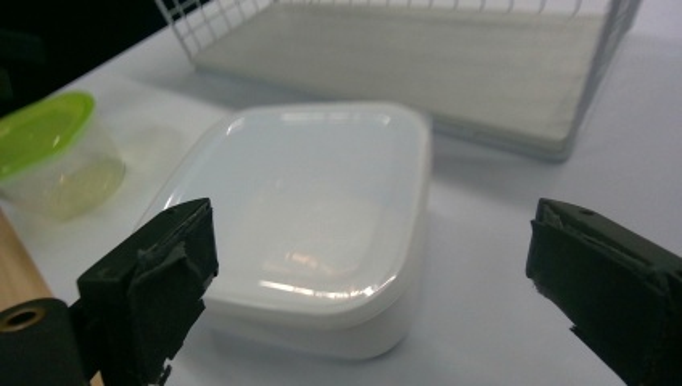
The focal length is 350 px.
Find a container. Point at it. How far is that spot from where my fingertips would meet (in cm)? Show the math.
Where the fingertips would meet: pixel (368, 213), depth ≈ 11.2 cm
Container: pixel (63, 169), depth ≈ 25.9 cm
Forward = object depth - fingertip depth = 25.9 - 11.2 = 14.7 cm
Right of the fingertips ≈ -21.6 cm
Down from the fingertips ≈ -2.4 cm
Total distance = √(forward² + right² + down²) = √(14.7² + (-21.6)² + (-2.4)²) = 26.2 cm
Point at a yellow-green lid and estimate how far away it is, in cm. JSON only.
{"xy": [41, 129], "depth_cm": 27.1}
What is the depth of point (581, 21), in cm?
27.2
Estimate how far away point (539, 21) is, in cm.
28.5
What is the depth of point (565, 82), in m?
0.232
